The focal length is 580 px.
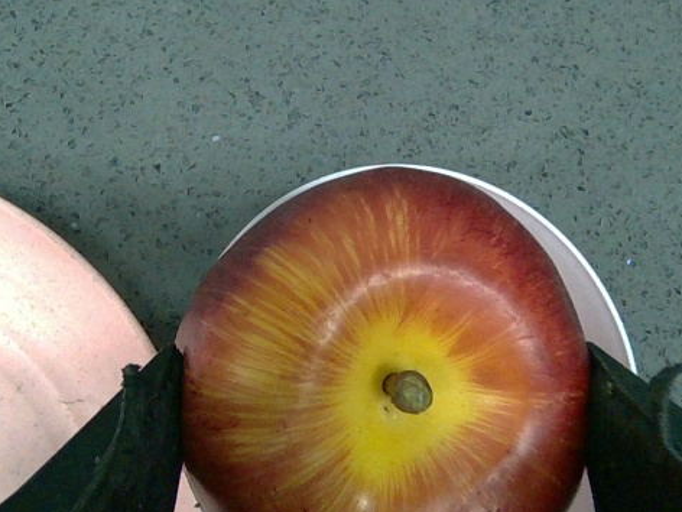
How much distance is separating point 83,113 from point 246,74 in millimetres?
59

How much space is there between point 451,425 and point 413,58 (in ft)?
0.570

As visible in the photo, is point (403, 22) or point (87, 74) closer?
point (87, 74)

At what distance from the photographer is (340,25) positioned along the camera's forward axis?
22.5 centimetres

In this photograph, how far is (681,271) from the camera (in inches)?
8.62

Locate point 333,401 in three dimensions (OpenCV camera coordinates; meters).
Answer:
(-0.001, 0.021, 0.085)

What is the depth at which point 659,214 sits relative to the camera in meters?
0.225

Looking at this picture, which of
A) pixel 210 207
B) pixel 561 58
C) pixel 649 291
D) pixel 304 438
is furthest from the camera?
pixel 561 58

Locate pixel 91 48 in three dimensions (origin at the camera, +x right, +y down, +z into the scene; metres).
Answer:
(-0.088, -0.073, 0.201)

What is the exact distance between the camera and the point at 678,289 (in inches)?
8.52

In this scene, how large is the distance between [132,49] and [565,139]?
16.6 cm

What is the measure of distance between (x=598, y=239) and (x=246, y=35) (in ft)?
0.497

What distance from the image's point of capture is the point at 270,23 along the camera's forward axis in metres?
0.219

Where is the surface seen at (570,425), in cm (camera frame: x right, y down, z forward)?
(3.5, 2.6, 8.9)

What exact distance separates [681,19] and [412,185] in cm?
23.4

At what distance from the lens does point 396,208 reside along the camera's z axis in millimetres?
94

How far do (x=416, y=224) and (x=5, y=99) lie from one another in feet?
0.538

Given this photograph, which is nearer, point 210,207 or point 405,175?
point 405,175

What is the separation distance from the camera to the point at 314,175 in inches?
7.98

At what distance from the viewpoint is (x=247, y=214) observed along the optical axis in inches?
7.60

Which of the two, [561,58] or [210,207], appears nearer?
[210,207]

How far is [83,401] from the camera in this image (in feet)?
0.503

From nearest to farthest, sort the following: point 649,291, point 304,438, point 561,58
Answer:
point 304,438 → point 649,291 → point 561,58
